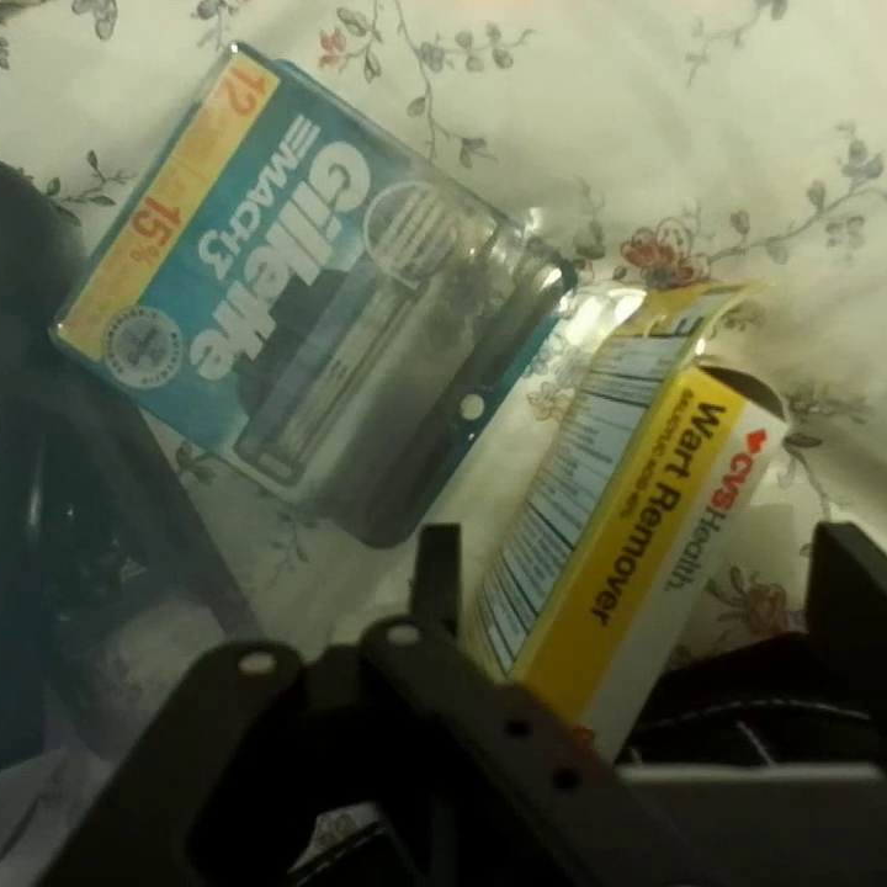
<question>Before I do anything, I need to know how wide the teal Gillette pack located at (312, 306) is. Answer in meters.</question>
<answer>I'd say 0.111 meters.</answer>
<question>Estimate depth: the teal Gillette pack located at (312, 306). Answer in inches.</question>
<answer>Maybe 8.9 inches.</answer>
